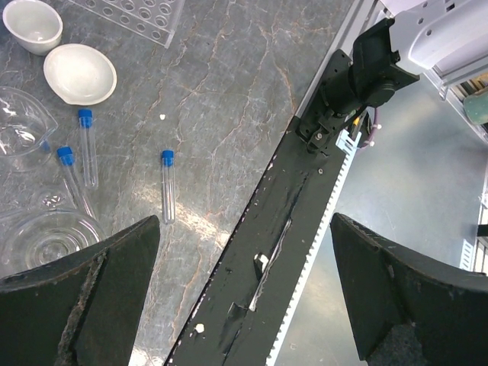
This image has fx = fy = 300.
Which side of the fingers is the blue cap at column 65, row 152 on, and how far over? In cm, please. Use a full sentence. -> In the left-right direction, the blue cap at column 65, row 152 is displaced from the claw by 18.1 cm to the left.
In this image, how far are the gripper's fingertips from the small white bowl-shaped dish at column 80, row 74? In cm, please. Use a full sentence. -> The small white bowl-shaped dish at column 80, row 74 is located 27.2 cm from the end effector's fingertips.
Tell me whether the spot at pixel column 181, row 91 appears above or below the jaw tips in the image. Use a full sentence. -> In the image, the spot at pixel column 181, row 91 is above the jaw tips.
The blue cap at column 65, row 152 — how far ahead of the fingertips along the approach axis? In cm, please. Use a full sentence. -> The along-axis distance from the fingertips to the blue cap at column 65, row 152 works out to 13.3 cm.
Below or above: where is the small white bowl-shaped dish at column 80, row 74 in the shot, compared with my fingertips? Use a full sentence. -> The small white bowl-shaped dish at column 80, row 74 appears above the fingertips in the shot.
